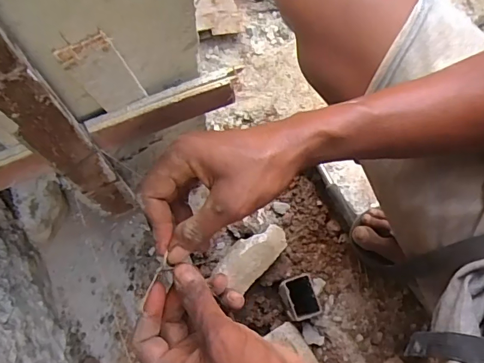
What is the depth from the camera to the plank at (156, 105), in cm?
38.7
